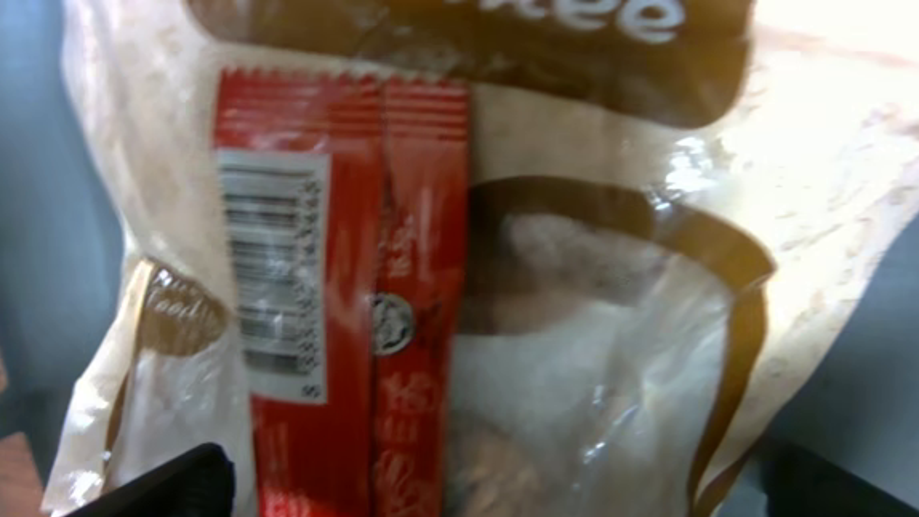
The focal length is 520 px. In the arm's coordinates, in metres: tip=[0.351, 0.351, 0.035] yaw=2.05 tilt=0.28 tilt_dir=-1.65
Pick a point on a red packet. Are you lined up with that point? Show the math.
Red packet: pixel (423, 106)
Where the gripper would land: (490, 473)
Error right in the picture ≈ -0.008 m
Error up in the picture ≈ 0.063 m
Picture right, in the arm's axes = (cos(yaw), sin(yaw)) = (cos(2.05), sin(2.05)) = (-0.461, 0.887)
Picture up, in the arm's axes = (-sin(yaw), cos(yaw)) = (-0.887, -0.461)
Move = error right × picture right + error up × picture up = -0.008 × (-0.461, 0.887) + 0.063 × (-0.887, -0.461) = (-0.052, -0.036) m
New position = tip + move = (0.351, 0.351) + (-0.052, -0.036) = (0.299, 0.315) m
Length of the move = √((-0.052)² + (-0.036)²) = 0.063 m
Lined up (within 0.02 m)? 0.063 ≥ 0.02, so no
